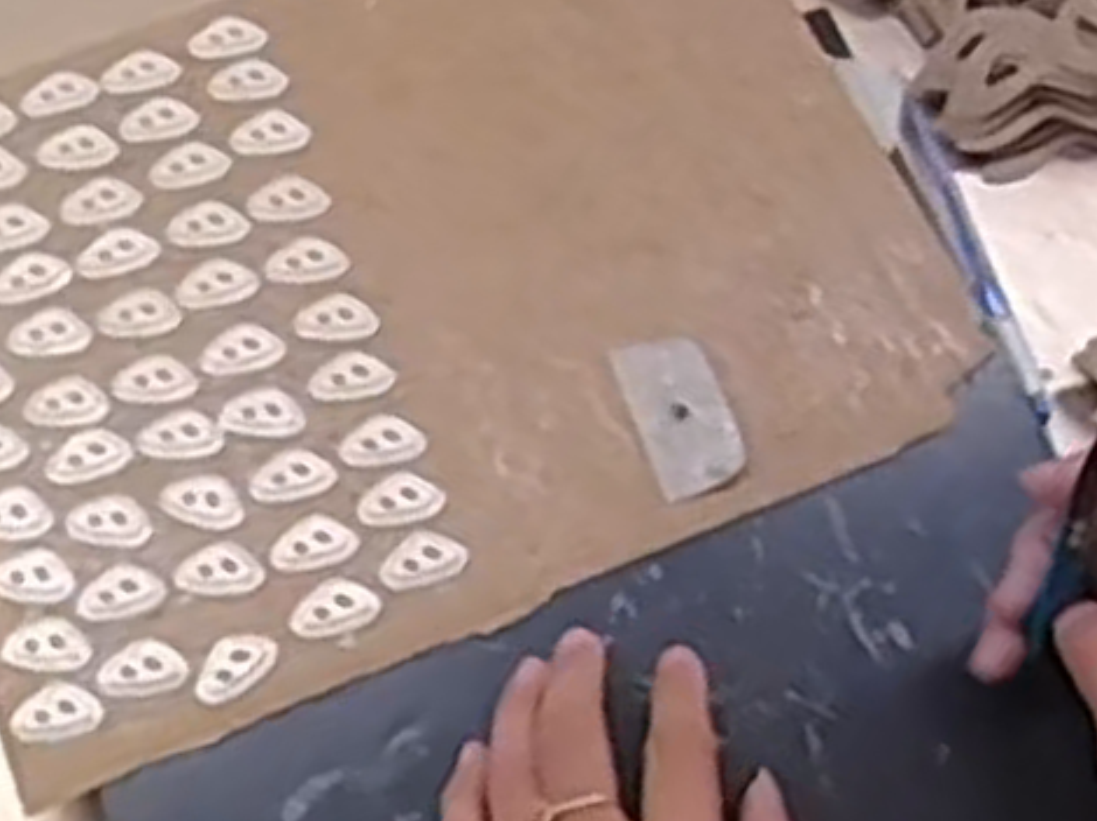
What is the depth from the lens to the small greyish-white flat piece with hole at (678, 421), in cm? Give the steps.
Edges: (650, 341), (713, 495)
Physical size across the view ~ 5.1 cm
Size in pixels = sqrt((713 - 650)**2 + (495 - 341)**2) = 166 px
Focal length ~ 1790 px
Depth = focal length * physical size / size in pixels = 1790 * 5.1 / 166 = 55.0 cm
